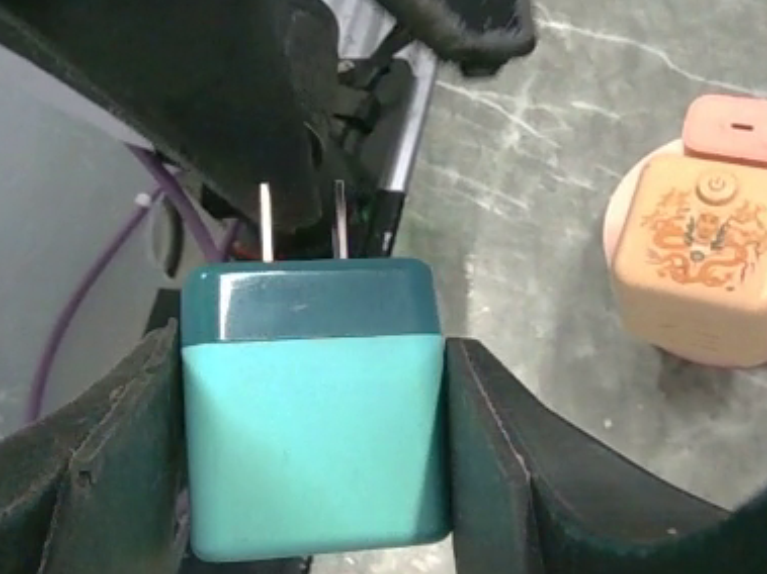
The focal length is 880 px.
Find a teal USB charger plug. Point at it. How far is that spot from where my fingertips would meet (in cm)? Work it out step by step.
Where the fingertips would meet: at (325, 357), depth ≈ 14.9 cm
Teal USB charger plug: at (310, 332), depth ≈ 13.1 cm
Forward = object depth − fingertip depth = 13.1 − 14.9 = -1.8 cm
Right of the fingertips ≈ -0.2 cm
Down from the fingertips ≈ -0.6 cm
Total distance = √(forward² + right² + down²) = √((-1.8)² + (-0.2)² + (-0.6)²) = 1.9 cm
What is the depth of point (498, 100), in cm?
47.5
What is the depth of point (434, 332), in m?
0.136
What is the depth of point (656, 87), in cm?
44.5
